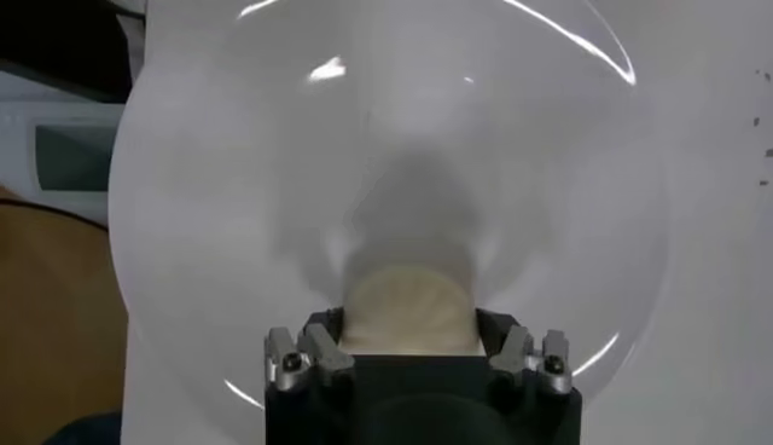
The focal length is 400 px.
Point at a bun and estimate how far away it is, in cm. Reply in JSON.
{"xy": [410, 308], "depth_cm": 22.8}
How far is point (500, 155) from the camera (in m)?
0.246
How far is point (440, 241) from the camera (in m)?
0.244
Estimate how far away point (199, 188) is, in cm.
23.3
